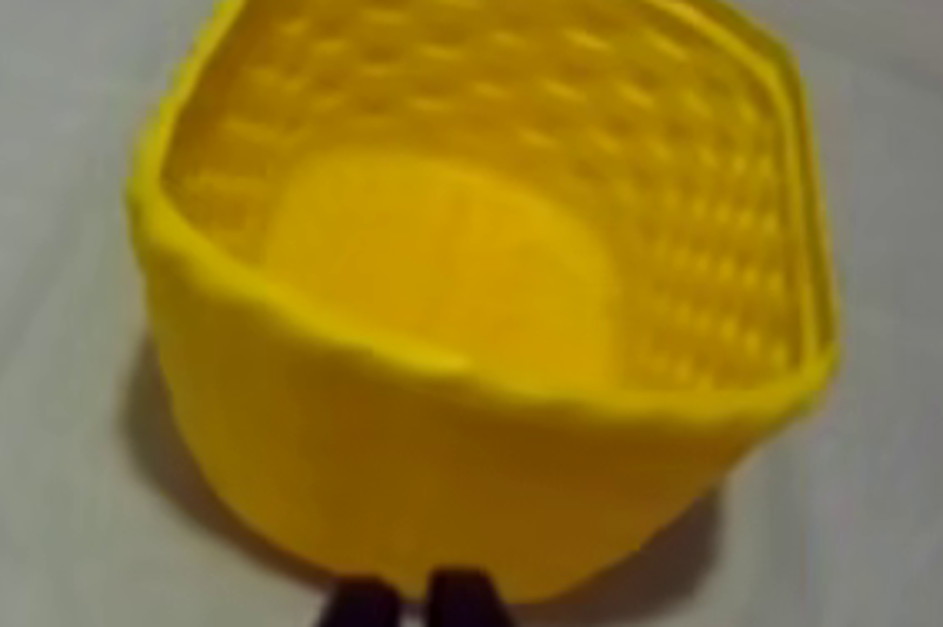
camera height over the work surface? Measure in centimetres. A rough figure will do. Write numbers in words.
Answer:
Thirty centimetres.
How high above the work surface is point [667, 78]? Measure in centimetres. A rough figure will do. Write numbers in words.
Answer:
Seven centimetres.
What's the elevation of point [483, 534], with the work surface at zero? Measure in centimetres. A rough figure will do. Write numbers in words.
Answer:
Five centimetres.
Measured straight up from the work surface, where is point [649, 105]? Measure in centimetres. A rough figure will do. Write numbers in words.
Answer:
Six centimetres.
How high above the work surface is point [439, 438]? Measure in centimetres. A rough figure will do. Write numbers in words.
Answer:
Nine centimetres.
